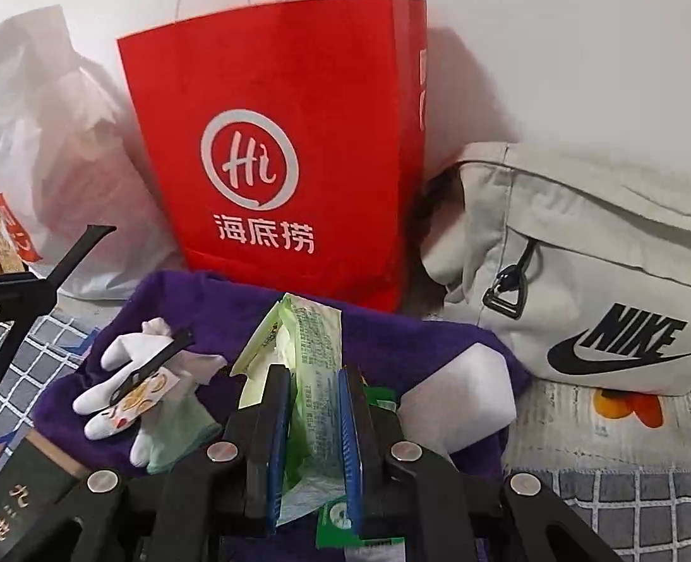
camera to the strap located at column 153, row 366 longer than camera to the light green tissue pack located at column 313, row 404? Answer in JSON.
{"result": true}
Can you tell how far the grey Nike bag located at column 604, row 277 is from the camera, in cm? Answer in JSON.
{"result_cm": 23.6}
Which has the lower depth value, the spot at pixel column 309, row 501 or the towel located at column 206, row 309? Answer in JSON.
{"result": "spot at pixel column 309, row 501"}
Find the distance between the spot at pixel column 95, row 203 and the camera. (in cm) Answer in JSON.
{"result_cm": 31.7}
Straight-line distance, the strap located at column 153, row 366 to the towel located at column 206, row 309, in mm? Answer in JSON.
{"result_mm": 98}
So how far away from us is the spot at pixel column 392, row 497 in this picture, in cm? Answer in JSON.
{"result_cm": 6.9}
